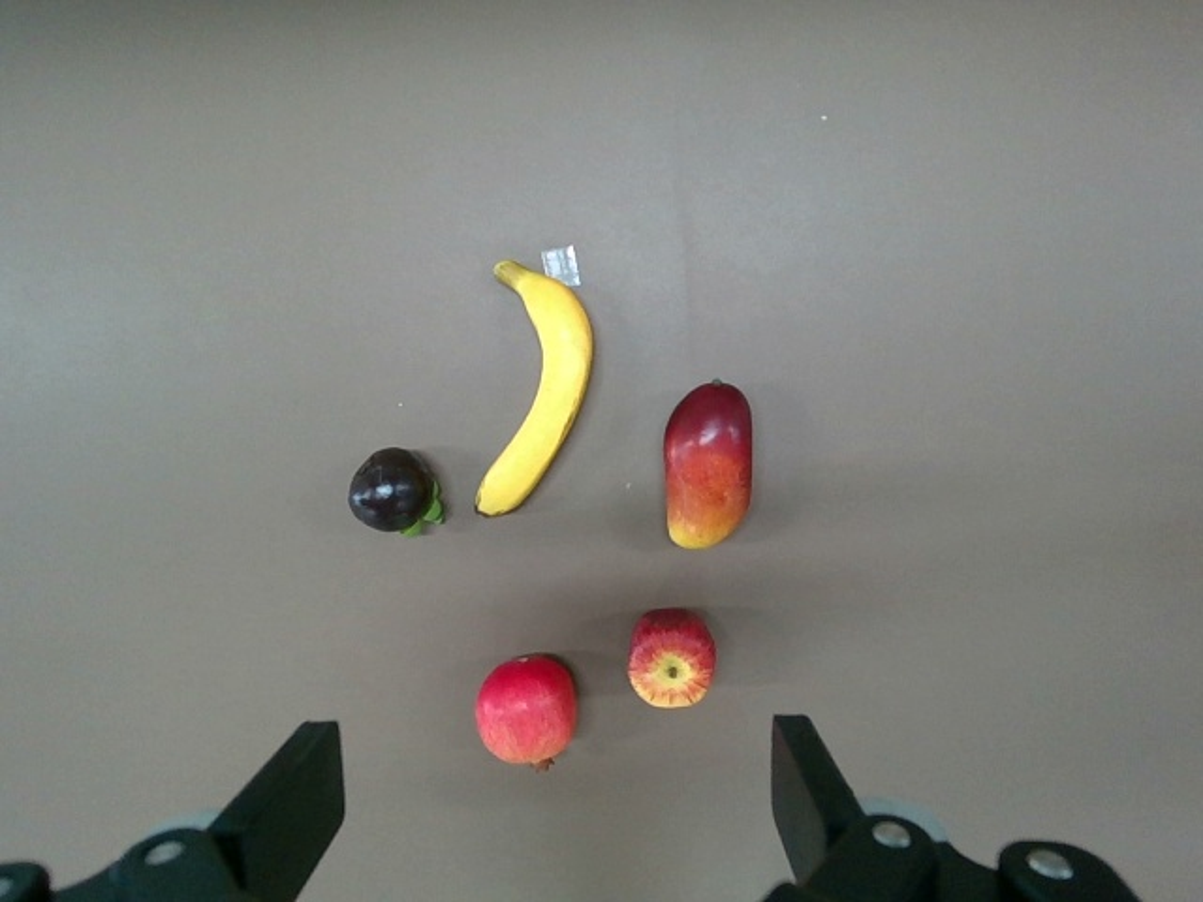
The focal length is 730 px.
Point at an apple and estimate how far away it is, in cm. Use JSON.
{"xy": [670, 662], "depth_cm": 51.8}
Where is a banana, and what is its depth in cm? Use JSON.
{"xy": [557, 314], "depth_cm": 51.9}
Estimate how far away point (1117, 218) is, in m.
0.507
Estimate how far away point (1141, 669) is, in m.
0.553
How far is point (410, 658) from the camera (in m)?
0.599
